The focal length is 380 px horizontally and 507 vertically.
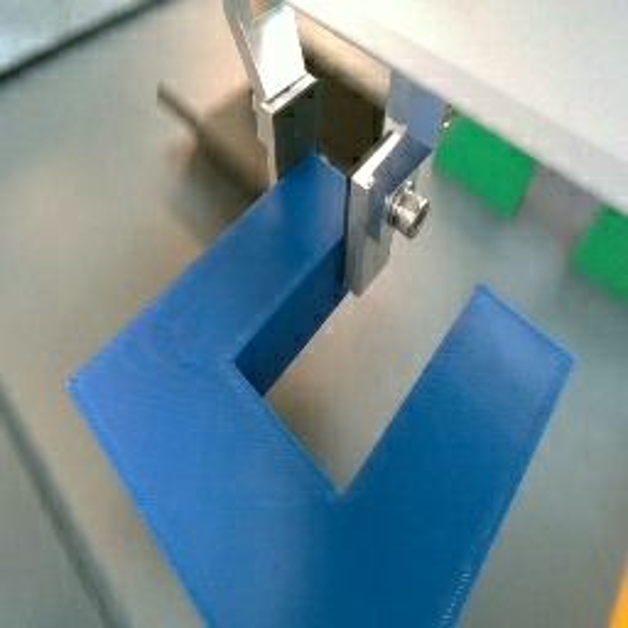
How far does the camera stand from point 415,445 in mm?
96

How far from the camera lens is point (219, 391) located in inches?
4.03

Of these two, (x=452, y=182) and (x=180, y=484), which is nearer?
(x=180, y=484)

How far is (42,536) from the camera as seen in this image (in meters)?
0.154

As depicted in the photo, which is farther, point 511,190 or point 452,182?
point 452,182

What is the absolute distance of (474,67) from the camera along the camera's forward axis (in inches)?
2.41

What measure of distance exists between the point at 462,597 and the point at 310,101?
0.119 metres

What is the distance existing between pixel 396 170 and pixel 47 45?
344 mm

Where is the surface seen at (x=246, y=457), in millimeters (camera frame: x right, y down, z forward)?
(-15, 27, 95)

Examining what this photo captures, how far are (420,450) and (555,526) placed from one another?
12.3cm

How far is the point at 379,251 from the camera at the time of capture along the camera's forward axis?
0.130m

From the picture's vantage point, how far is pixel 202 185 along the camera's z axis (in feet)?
0.856

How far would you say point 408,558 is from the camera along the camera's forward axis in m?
0.085

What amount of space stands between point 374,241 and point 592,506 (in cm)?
14.9

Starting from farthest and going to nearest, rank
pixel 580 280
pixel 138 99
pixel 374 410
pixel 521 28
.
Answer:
pixel 138 99, pixel 580 280, pixel 374 410, pixel 521 28

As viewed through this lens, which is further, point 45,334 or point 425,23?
point 45,334

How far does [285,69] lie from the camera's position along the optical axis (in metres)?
0.127

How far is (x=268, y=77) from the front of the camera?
124 millimetres

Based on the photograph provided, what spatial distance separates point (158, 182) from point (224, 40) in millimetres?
145

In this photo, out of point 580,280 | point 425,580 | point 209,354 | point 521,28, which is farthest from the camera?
point 580,280

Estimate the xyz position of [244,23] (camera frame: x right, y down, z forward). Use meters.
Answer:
(-0.019, -0.066, 0.115)

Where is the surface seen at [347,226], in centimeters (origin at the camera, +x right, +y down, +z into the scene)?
(1.3, -2.1, 12.2)

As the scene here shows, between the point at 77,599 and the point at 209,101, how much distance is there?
26.1 cm
